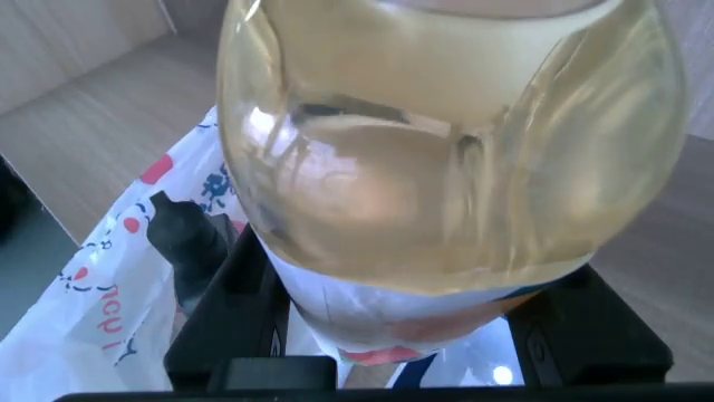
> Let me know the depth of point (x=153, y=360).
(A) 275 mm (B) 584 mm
A
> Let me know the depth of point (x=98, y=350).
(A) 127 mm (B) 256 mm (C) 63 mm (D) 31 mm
B
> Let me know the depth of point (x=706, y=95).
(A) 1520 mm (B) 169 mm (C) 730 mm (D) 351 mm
D
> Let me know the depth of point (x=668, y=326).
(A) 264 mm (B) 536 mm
A
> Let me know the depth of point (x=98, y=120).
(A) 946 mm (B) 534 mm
B
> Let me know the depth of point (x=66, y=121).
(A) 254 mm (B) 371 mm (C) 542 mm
C
